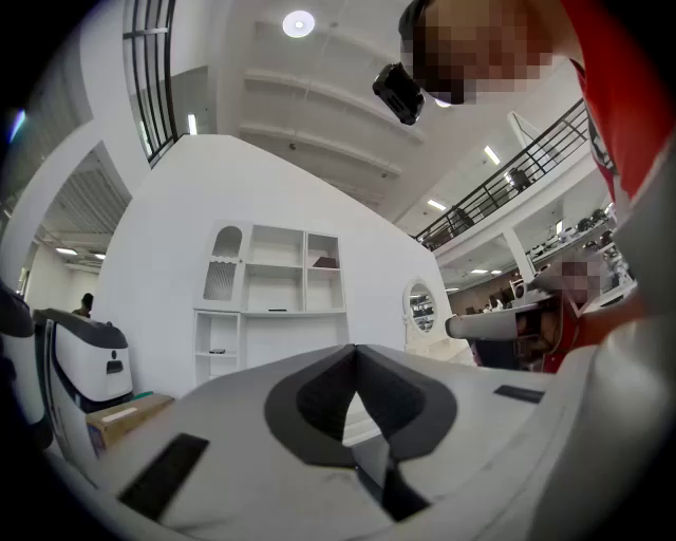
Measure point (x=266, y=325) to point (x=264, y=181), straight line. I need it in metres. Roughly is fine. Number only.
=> 1.5
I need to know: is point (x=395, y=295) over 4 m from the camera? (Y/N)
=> N.
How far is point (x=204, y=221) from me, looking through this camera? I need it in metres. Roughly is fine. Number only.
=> 1.1
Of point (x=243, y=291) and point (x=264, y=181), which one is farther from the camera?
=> point (x=264, y=181)
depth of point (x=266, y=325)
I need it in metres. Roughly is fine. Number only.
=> 1.1
